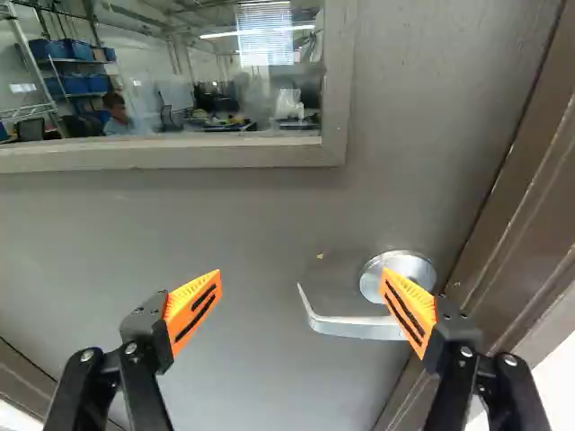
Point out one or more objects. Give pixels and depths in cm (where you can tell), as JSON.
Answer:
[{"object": "door", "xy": [260, 224], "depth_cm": 25.3}, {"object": "handle", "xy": [355, 327]}]

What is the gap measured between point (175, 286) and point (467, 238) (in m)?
0.389

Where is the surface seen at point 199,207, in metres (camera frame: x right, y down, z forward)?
(-0.111, -0.020, 0.248)

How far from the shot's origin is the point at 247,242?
26.8cm

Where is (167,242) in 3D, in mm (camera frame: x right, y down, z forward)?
(-166, 23, 279)

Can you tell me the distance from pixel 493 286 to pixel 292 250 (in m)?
0.214

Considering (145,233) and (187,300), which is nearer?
(187,300)

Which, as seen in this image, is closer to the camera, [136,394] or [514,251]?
[136,394]

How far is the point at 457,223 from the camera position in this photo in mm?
231

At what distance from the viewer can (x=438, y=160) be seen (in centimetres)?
20.0

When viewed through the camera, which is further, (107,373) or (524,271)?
(524,271)

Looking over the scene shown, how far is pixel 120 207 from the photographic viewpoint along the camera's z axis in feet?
0.845

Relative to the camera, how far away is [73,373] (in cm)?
9.1

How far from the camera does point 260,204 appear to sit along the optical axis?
238 millimetres

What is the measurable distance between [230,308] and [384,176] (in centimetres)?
28.9

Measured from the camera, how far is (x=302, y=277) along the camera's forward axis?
0.948 ft

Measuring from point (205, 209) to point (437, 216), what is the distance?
0.847ft

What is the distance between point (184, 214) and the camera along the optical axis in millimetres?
255
